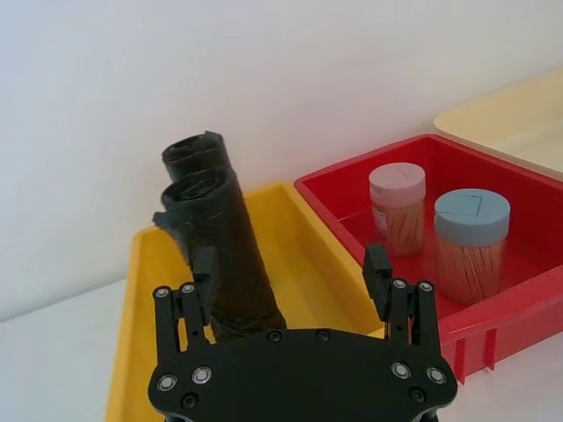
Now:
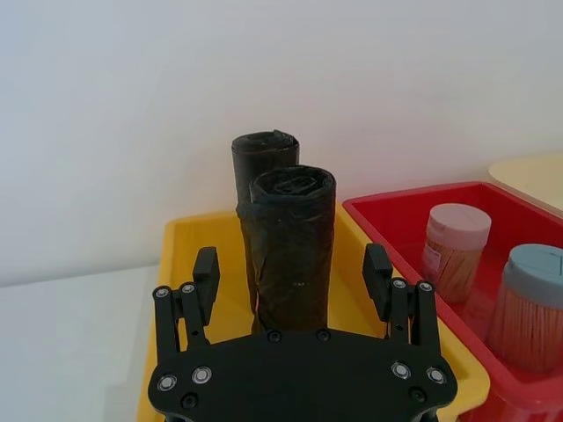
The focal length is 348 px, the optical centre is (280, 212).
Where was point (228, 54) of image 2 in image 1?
[148, 68]
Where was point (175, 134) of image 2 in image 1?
[120, 153]
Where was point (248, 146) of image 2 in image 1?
[175, 155]
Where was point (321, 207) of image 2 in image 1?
[222, 203]
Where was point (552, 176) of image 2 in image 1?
[500, 113]
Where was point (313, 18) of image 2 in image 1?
[222, 15]
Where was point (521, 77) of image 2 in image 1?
[445, 24]
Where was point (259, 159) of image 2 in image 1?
[186, 165]
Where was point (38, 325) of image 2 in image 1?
[37, 352]
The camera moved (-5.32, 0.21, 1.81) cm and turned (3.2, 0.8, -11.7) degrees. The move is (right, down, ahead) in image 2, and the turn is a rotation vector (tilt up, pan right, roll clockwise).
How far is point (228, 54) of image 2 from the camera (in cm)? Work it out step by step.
Match in image 1: (148, 68)
Lens distortion: small
Corrected for the turn = (148, 68) rotated by (-3.2, -0.8, 11.7) degrees = (175, 66)
Shift in x = 175 - 228 = -53 px
Pixels from centre = 175 - 280 = -105 px
Depth = (focal length × move right - pixels from centre × move ahead) / shift = (348 × (-5.32) - (-105) × 1.81) / (-53) = (-1851.36 - (-190.05)) / (-53) = -1661.31 / (-53) = 31.3 cm
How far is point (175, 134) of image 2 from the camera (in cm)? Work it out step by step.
Match in image 1: (120, 153)
Lens distortion: small
Corrected for the turn = (120, 153) rotated by (-3.2, -0.8, 11.7) degrees = (129, 141)
Shift in x = 129 - 175 = -46 px
Pixels from centre = 129 - 280 = -151 px
Depth = (focal length × move right - pixels from centre × move ahead) / shift = (348 × (-5.32) - (-151) × 1.81) / (-46) = (-1851.36 - (-273.31)) / (-46) = -1578.05 / (-46) = 34.3 cm
